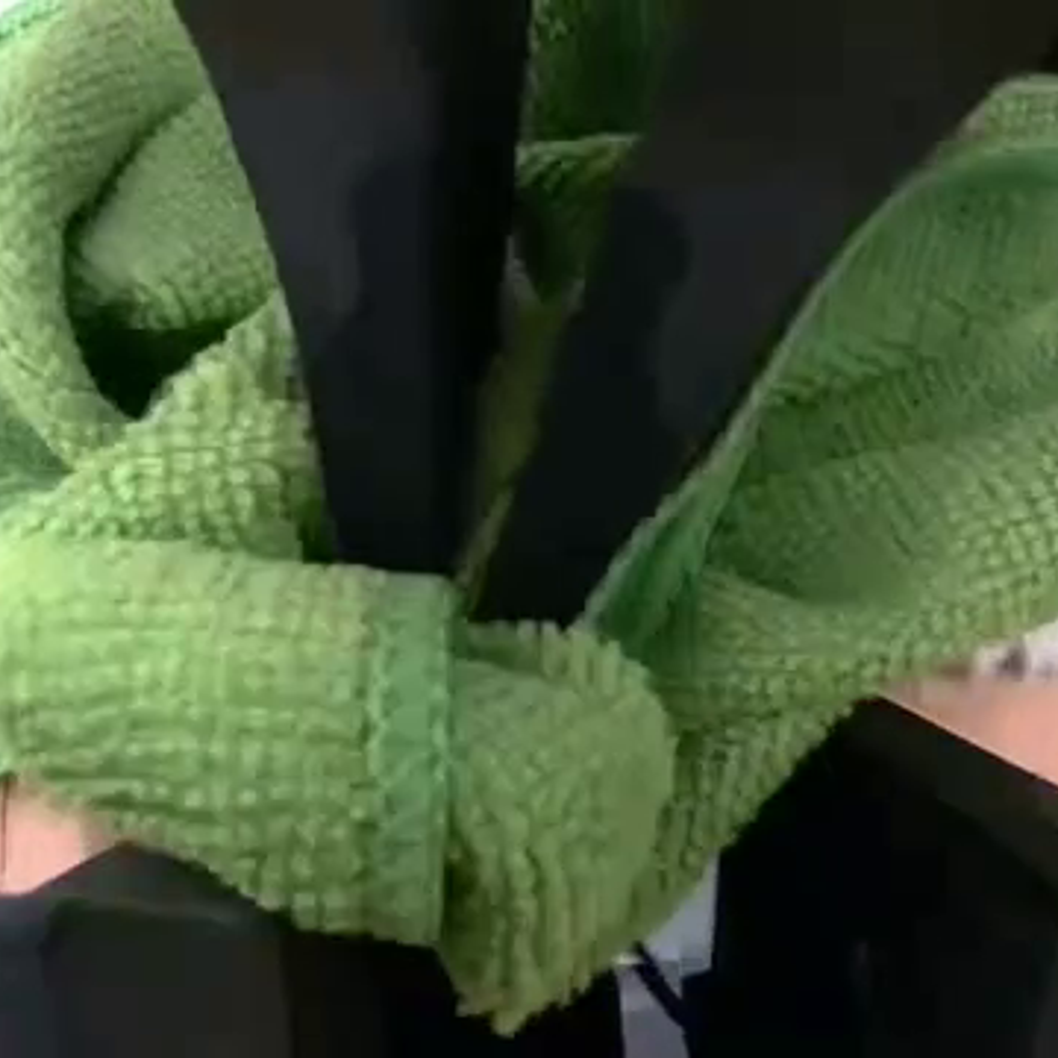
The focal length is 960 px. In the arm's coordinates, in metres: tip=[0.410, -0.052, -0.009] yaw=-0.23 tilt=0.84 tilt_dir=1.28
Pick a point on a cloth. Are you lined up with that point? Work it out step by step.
Cloth: at (536, 806)
Spot straight below the gripper: (610, 704)
Offset right in the picture ≈ -0.012 m
Offset up in the picture ≈ -0.020 m
Picture right, in the arm's axes = (cos(yaw), sin(yaw)) = (cos(-0.23), sin(-0.23)) = (0.974, -0.228)
Picture up, in the arm's axes = (-sin(yaw), cos(yaw)) = (0.228, 0.974)
Move = offset right * picture right + offset up * picture up = -0.012 * (0.974, -0.228) + (-0.020) * (0.228, 0.974) = (-0.016, -0.017) m
New position = tip + move = (0.410, -0.052) + (-0.016, -0.017) = (0.394, -0.069) m
Distance to move = sqrt((-0.016)^2 + (-0.017)^2) = 0.023 m
Lined up (within 0.02 m)? 0.023 >= 0.02, so no
